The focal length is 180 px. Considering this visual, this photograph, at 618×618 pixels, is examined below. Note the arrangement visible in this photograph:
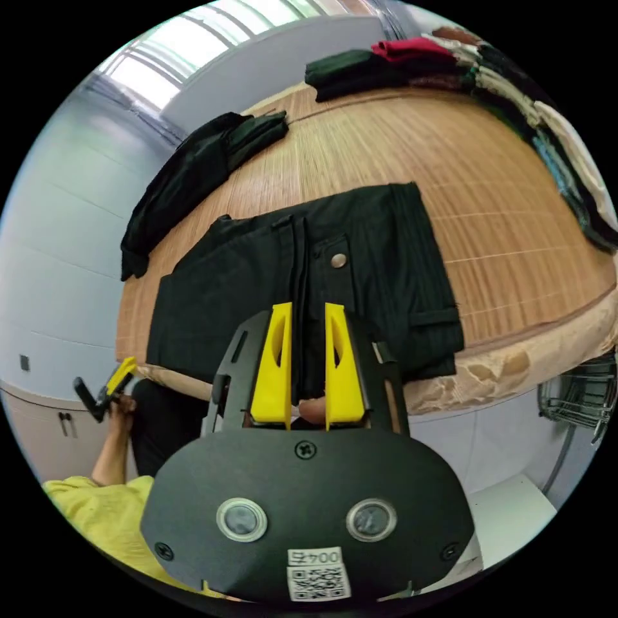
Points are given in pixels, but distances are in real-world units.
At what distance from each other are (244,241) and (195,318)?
173 millimetres

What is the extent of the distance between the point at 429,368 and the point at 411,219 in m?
0.180

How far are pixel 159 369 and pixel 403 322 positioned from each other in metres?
0.582

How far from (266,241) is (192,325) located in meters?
0.215

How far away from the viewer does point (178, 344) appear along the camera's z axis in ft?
1.035

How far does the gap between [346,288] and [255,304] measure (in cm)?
13.2

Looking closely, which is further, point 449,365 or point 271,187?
point 271,187

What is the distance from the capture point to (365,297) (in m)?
0.194

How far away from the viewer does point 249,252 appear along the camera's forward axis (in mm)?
280

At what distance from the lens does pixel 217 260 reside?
305 millimetres

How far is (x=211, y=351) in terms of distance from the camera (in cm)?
27.0

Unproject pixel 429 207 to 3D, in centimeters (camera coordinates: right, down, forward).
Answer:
(17.6, -15.5, 19.6)

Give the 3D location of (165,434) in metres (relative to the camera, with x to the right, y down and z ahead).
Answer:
(-0.419, 0.350, 0.352)

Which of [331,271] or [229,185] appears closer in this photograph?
[331,271]

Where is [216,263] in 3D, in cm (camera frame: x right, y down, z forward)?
(-17.4, -9.6, 30.5)

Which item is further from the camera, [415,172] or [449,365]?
[415,172]

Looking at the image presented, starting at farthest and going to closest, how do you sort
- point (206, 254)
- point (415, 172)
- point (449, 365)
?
point (206, 254)
point (415, 172)
point (449, 365)

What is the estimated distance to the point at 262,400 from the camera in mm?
64

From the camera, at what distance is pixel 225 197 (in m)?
0.419

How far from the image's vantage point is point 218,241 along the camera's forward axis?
31.7cm

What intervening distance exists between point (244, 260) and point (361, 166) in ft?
0.923

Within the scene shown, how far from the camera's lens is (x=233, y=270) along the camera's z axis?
0.283 meters

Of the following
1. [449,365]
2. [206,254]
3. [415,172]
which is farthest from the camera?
[206,254]
